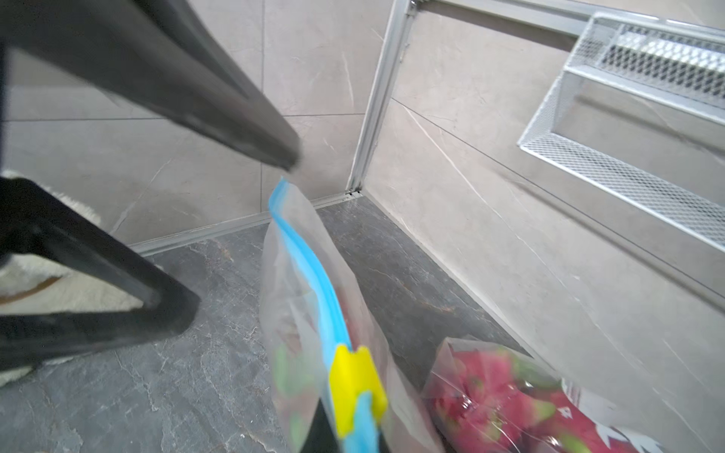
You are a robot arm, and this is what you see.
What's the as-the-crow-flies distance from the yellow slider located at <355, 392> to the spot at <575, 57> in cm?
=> 36.7
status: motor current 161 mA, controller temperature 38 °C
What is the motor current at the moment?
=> The motor current is 161 mA.
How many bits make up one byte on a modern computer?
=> Eight bits.
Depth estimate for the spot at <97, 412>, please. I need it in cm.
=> 27.0
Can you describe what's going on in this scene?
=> A dark gripper is positioned around a translucent zip bag with a blue seal and a yellow slider. Another clear bag with red and green contents lies nearby on a dark grey, stone-look surface. Light grey tiled walls surround the area, and a perforated metal shelf is mounted on the right.
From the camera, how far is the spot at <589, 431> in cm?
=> 23.7
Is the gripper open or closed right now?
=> It's open.
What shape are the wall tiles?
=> The wall tiles are rectangular.
